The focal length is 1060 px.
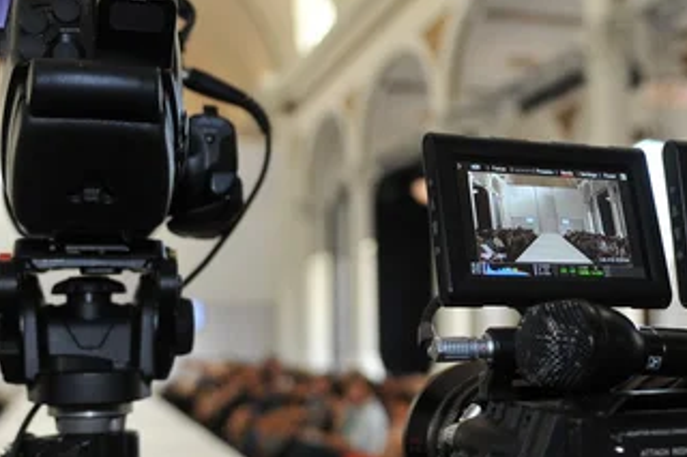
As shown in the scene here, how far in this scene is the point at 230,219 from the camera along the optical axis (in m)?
1.52

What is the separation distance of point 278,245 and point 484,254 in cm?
1762

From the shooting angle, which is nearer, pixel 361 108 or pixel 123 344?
pixel 123 344

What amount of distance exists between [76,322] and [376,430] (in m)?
5.85

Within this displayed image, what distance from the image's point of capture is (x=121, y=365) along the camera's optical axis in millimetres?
1359

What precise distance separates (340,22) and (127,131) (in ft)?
43.1

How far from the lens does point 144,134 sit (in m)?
1.23

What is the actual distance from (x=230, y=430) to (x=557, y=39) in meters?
6.56

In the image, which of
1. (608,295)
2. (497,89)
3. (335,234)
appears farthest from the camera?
(335,234)

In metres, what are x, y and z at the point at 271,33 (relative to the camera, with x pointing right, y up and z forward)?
(-1.00, 2.74, 15.12)

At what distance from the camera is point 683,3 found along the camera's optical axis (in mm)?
8263

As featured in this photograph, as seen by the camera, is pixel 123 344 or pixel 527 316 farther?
pixel 123 344

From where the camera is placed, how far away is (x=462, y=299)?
49.6 inches

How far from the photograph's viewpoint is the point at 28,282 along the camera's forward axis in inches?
52.3

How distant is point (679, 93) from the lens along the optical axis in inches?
364

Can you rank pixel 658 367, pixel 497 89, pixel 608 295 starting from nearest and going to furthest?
1. pixel 658 367
2. pixel 608 295
3. pixel 497 89

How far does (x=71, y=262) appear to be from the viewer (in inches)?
52.7

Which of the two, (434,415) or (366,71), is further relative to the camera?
(366,71)

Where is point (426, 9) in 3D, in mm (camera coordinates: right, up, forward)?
(910, 2397, 11713)

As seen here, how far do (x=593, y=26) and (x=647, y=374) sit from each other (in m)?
7.23

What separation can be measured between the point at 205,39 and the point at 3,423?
3079 millimetres

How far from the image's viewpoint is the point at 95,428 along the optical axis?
1.36 metres

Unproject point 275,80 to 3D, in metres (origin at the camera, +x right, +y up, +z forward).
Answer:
(-1.07, 2.36, 17.20)
